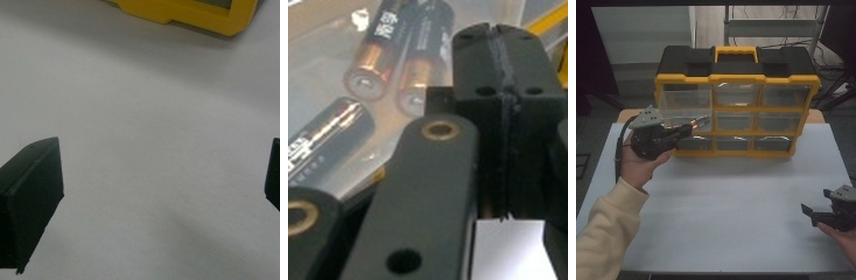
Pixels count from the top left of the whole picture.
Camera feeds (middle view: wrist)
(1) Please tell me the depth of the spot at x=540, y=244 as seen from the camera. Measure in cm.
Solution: 34.8 cm
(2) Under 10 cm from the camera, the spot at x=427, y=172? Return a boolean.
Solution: true
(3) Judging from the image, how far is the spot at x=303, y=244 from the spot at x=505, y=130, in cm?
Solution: 4.8 cm
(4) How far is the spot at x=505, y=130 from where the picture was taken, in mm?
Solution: 94 mm
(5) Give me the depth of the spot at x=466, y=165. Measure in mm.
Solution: 74 mm
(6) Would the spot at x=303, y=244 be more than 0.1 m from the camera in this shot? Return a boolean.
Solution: false
